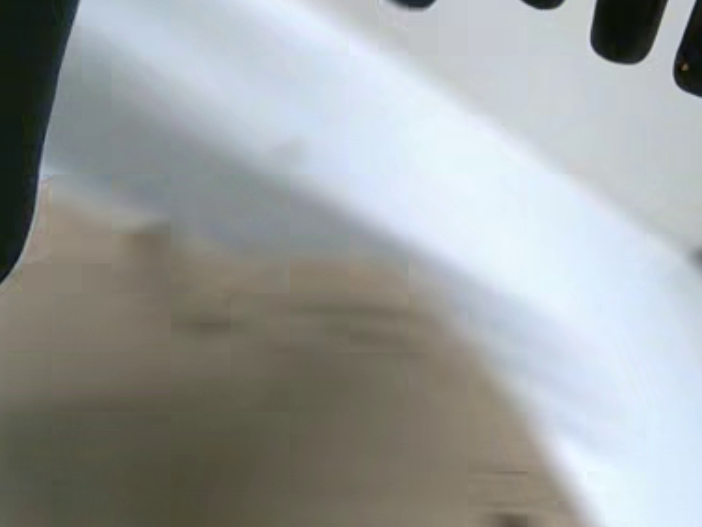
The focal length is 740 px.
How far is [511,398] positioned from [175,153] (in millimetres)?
203

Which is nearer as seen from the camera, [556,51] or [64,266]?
[64,266]

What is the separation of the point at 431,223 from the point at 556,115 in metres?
0.291

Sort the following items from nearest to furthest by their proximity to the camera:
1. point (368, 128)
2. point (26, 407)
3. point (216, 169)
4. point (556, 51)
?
1. point (26, 407)
2. point (216, 169)
3. point (368, 128)
4. point (556, 51)

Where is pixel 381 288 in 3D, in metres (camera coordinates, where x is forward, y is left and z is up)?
(0.363, -0.016, -0.012)

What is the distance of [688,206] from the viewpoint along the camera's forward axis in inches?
30.36

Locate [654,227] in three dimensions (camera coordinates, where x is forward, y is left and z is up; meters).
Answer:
(0.786, -0.335, 0.040)

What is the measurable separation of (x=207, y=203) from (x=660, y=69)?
0.498 metres

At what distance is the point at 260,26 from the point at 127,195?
21.9 cm

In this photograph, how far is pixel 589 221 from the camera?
0.652 metres

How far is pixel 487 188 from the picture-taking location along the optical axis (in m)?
0.543

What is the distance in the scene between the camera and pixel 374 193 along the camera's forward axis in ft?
1.395

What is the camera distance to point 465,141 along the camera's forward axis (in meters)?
0.582

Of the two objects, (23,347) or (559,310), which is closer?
(23,347)

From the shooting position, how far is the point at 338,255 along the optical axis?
0.361 metres

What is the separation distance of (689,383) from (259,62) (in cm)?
39.4

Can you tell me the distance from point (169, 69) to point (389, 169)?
147 millimetres

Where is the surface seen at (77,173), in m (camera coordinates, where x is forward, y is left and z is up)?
(0.288, 0.105, 0.035)

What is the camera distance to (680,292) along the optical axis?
686mm

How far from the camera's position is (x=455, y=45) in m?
0.602

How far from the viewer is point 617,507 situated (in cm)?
36.4

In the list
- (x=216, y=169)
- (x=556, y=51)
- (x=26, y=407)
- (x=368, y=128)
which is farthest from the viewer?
(x=556, y=51)

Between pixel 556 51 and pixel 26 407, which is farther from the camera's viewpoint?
pixel 556 51
